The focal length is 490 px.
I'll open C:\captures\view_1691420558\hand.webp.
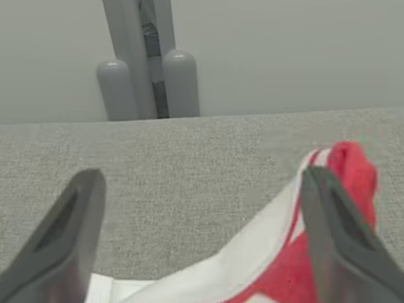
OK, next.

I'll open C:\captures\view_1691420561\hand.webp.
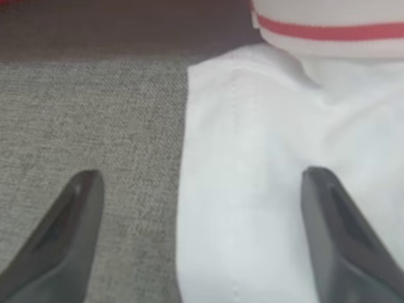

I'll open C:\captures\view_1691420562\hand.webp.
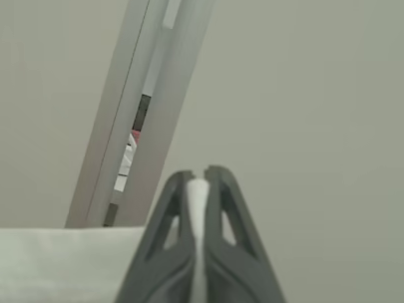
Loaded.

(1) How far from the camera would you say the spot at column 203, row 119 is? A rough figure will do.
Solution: Approximately 51 centimetres.
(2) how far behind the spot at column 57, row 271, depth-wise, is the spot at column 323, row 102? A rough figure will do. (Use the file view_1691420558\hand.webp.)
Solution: Approximately 56 centimetres.
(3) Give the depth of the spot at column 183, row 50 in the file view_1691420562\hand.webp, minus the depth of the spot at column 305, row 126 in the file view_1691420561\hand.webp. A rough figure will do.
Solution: 39 centimetres.
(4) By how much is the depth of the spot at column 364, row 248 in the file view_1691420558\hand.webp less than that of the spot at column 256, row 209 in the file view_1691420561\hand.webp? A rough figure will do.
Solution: 2 centimetres.
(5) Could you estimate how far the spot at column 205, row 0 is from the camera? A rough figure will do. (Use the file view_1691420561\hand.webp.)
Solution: Approximately 15 centimetres.
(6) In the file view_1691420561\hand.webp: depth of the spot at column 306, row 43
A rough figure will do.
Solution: Approximately 11 centimetres.
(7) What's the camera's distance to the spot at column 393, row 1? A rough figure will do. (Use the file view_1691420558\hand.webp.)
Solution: Approximately 53 centimetres.
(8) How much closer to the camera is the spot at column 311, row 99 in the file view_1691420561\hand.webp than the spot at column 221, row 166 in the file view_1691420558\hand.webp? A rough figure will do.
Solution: 15 centimetres.
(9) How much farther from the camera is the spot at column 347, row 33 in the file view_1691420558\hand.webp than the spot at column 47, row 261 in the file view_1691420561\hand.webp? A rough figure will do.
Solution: 48 centimetres.
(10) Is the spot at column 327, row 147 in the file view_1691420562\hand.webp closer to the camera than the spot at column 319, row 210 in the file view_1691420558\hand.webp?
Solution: Nope.
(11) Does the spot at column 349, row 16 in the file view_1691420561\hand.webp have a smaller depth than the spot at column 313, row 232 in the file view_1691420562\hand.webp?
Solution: Yep.
